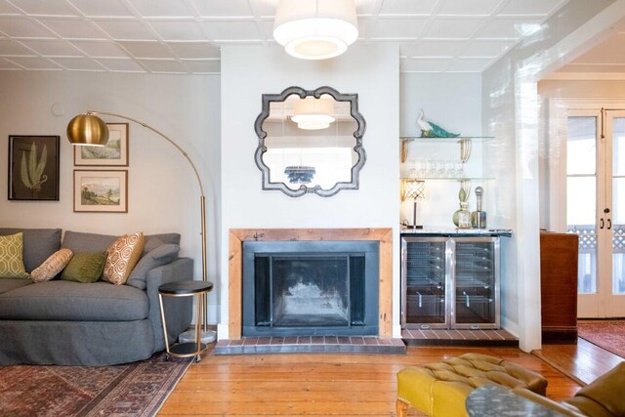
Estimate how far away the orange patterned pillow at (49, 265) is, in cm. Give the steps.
Edge pixels: (33, 282), (71, 250)
True size ≈ 43.3 cm
Apparent size = sqrt((71 - 33)^2 + (282 - 250)^2) = 50 px
Focal length ≈ 410 px
Depth = focal length * true size / apparent size = 410 * 43.3 / 50 = 355.1 cm
